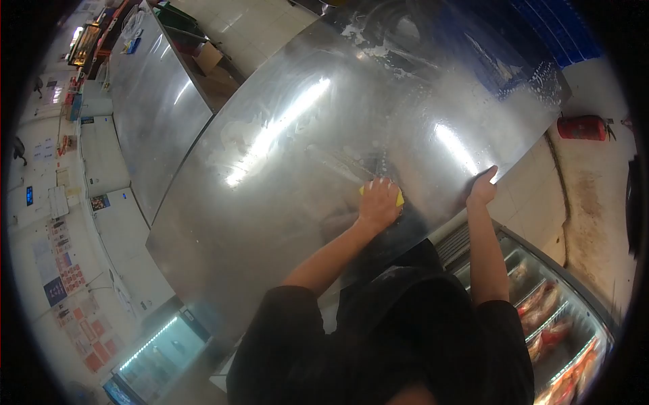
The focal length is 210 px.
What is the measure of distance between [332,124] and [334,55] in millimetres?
194

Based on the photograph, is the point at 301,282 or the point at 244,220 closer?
the point at 301,282

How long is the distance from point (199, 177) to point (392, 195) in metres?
0.60

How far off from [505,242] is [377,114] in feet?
3.48

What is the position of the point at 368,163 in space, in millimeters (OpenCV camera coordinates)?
(104, -106, 483)

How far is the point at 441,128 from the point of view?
41.5 cm

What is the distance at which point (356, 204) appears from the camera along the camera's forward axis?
514mm

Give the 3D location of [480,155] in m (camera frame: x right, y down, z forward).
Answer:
(0.394, -0.132, 0.404)

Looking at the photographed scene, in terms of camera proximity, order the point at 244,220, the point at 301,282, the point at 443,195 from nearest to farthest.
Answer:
the point at 301,282, the point at 443,195, the point at 244,220

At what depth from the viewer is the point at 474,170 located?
1.389 feet

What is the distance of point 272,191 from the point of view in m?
0.55

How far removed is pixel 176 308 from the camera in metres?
1.71

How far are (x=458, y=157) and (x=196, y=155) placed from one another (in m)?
0.79

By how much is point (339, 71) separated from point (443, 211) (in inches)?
17.47

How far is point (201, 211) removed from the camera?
62.8 centimetres

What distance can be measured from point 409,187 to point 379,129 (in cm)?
15.5

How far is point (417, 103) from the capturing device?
1.366 ft

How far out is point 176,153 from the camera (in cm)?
60.9

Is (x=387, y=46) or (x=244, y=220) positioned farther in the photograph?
(x=244, y=220)

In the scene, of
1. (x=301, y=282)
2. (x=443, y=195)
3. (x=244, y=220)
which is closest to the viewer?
(x=301, y=282)

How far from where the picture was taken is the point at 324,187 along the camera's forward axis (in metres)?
0.51

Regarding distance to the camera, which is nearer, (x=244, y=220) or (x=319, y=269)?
(x=319, y=269)

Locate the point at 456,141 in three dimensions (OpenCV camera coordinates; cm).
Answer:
(32.2, -16.4, 41.4)
